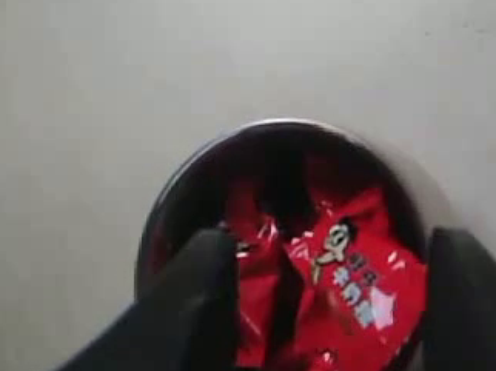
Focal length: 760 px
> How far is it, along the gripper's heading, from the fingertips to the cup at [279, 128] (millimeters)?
57 millimeters
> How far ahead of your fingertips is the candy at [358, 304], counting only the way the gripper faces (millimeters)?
38 millimeters
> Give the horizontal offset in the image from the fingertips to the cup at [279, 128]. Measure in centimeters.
left 1.2 centimeters
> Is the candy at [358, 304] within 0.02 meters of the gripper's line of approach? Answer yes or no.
no
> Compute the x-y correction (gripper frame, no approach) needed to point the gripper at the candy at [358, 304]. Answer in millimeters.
right 6 millimeters, down 32 millimeters
